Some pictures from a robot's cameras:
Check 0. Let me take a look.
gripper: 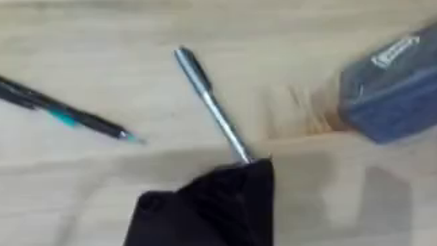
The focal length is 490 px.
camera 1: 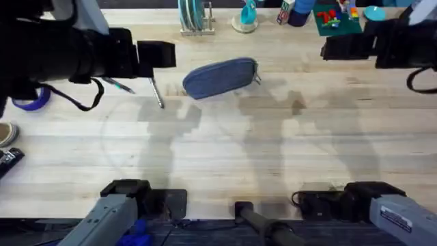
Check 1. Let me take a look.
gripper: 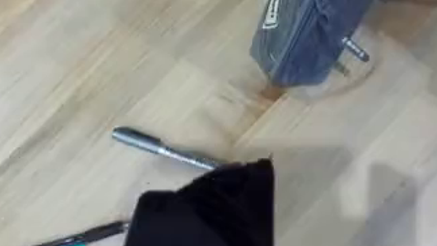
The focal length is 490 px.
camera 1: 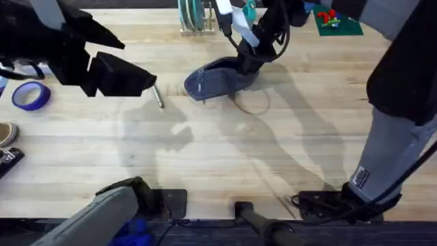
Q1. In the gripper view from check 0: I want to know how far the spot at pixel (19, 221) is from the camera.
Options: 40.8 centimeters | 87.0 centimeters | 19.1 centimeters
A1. 40.8 centimeters

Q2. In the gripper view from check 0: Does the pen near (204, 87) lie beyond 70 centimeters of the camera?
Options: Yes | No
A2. No

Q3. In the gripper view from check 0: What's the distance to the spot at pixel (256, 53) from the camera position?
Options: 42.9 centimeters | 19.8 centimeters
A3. 42.9 centimeters

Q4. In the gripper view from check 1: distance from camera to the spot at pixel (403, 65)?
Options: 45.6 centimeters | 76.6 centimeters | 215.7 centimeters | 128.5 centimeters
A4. 45.6 centimeters

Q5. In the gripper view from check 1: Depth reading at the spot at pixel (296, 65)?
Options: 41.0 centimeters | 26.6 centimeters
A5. 41.0 centimeters

